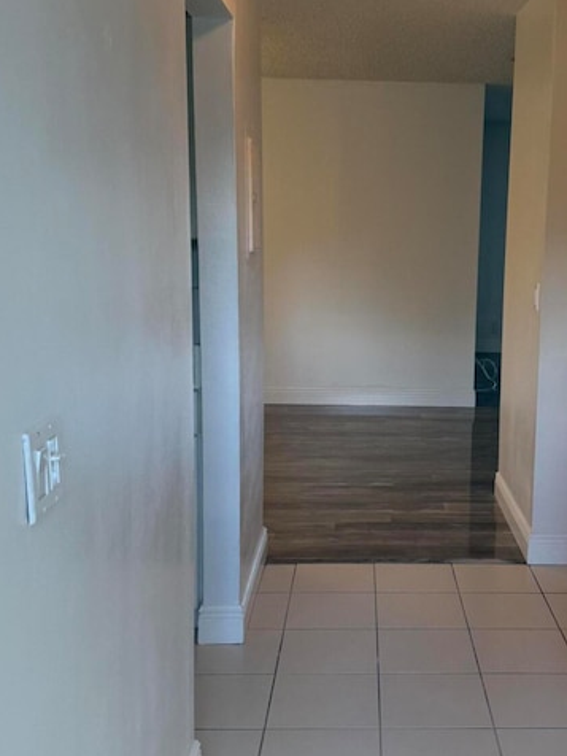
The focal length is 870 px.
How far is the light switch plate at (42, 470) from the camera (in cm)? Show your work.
Edge pixels: (33, 432), (37, 523)
Real size ≈ 11.3 cm
Apparent size = √((37 - 33)² + (523 - 432)²) = 91 px
Distance = focal length · real size / apparent size = 870 · 11.3 / 91 = 108.0 cm
